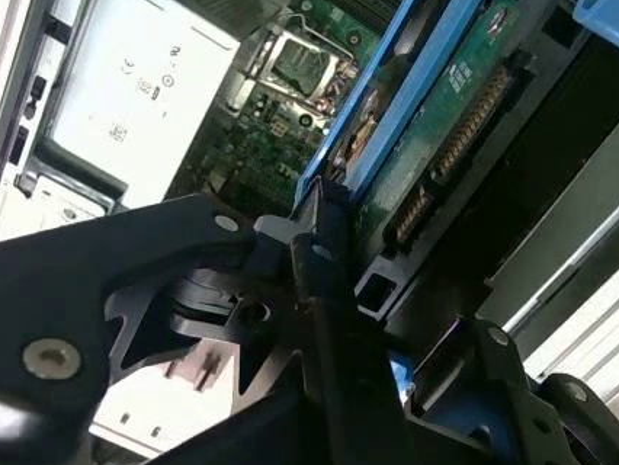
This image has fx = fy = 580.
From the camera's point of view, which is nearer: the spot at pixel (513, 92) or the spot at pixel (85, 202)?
spot at pixel (513, 92)
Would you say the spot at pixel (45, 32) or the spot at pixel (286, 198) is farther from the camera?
spot at pixel (286, 198)
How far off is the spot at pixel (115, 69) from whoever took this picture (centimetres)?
33.5
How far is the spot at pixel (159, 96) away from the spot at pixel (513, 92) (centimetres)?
26.5
